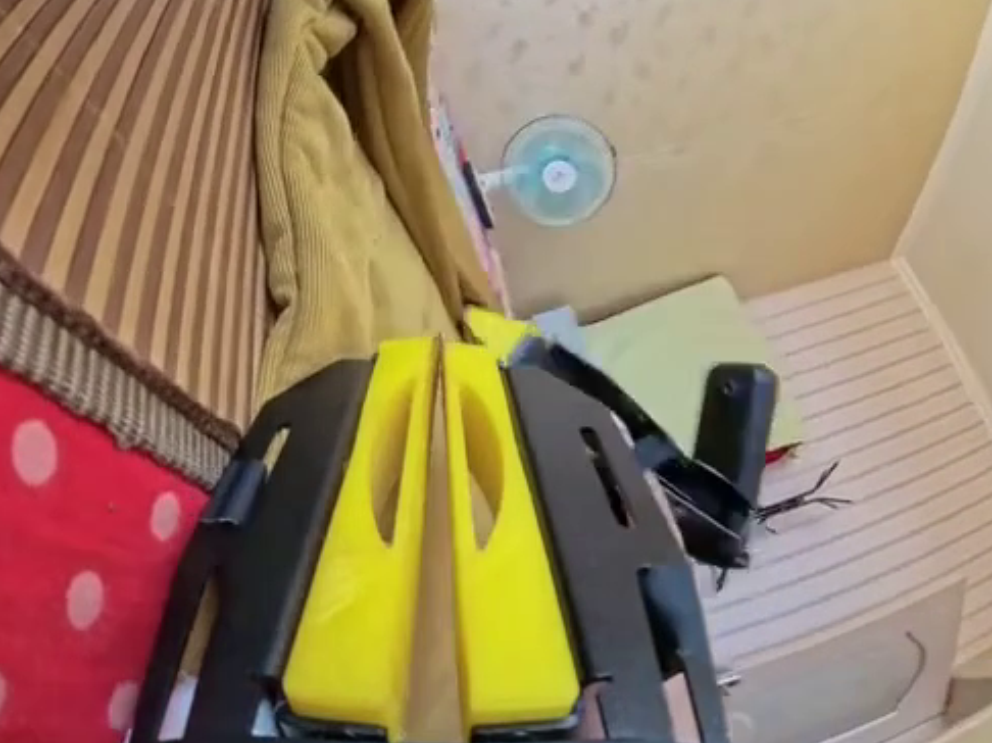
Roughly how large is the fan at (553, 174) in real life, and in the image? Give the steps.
True size ≈ 38.8 cm
Opposite edges: (522, 213), (593, 127)
Size in the image = √((593 − 522)² + (213 − 127)²) = 112 px
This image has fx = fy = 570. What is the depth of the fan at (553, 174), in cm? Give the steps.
Depth = focal length × true size / size in the image = 570 × 38.8 / 112 = 197.5 cm
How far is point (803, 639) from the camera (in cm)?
213.1
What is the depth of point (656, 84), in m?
1.977
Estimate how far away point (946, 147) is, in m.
2.265
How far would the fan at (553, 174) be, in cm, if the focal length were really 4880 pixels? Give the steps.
Depth = focal length × true size / size in the image = 4880 × 38.8 / 112 = 1690.6 cm
